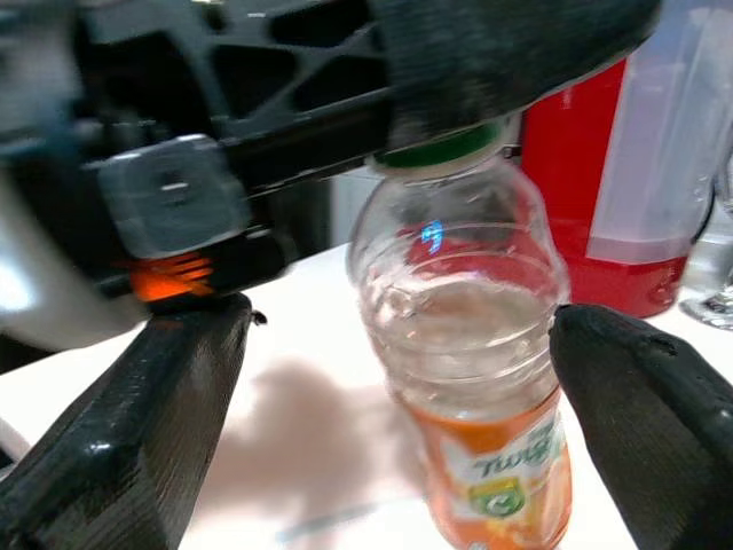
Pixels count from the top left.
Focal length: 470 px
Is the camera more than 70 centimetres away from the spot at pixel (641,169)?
No
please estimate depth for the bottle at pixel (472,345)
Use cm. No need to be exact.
13 centimetres
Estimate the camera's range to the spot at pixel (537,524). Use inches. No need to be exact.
7 inches
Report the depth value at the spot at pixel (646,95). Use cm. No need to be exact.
34 centimetres
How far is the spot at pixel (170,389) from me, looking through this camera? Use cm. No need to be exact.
6 centimetres
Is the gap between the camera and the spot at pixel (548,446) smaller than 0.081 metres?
No
